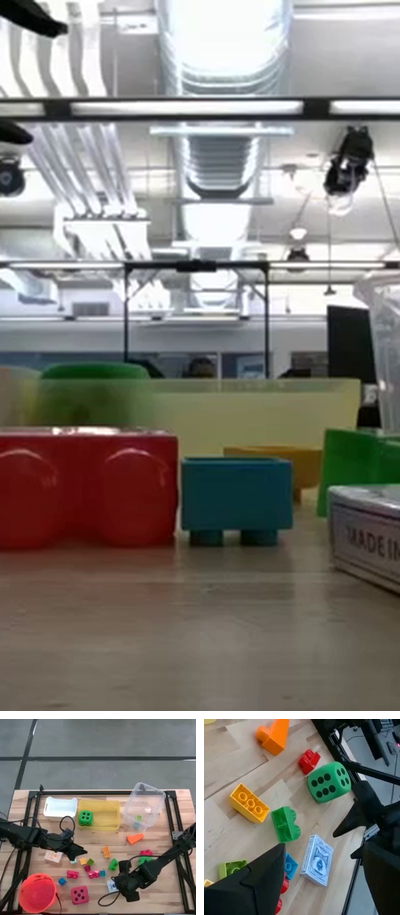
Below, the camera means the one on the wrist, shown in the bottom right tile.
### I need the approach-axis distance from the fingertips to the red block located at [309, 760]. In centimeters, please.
~35.6 cm.

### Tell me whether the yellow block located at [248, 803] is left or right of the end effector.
Left.

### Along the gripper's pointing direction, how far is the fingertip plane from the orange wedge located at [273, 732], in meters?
~0.290 m.

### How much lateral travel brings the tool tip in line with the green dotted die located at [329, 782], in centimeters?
Right 3.8 cm.

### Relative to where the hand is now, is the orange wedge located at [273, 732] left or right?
Left.

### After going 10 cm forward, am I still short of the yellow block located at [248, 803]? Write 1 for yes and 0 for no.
1

